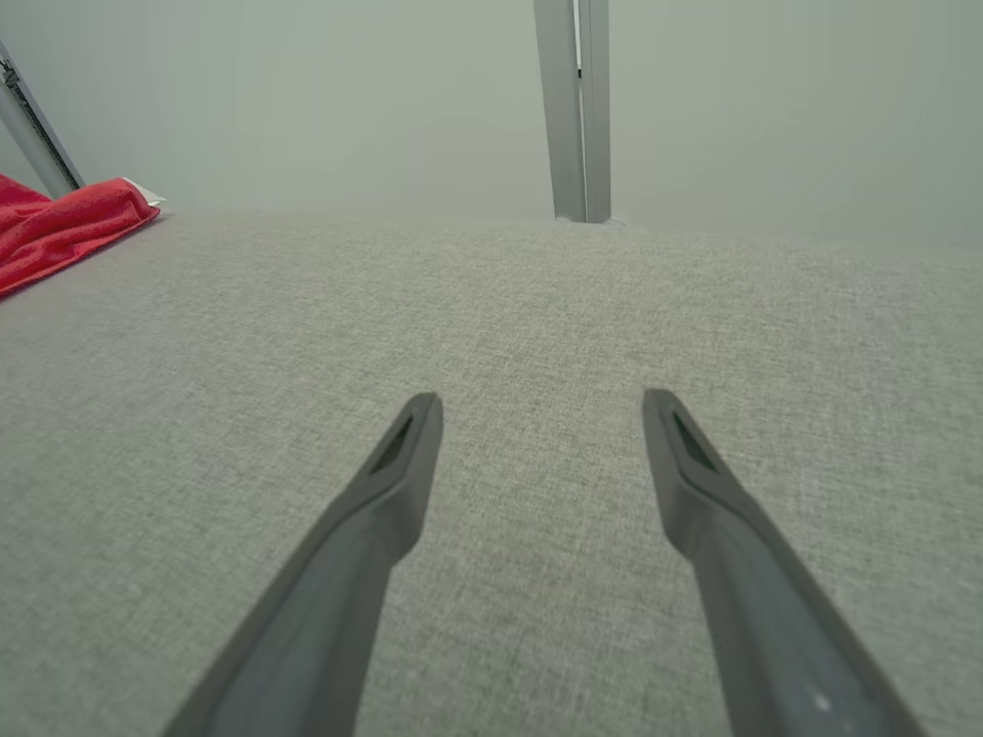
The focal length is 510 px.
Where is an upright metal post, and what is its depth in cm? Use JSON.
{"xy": [574, 102], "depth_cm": 53.6}
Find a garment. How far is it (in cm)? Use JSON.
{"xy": [1, 231], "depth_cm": 32.4}
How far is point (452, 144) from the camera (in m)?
0.62
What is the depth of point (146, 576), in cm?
13.2
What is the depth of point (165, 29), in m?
0.68
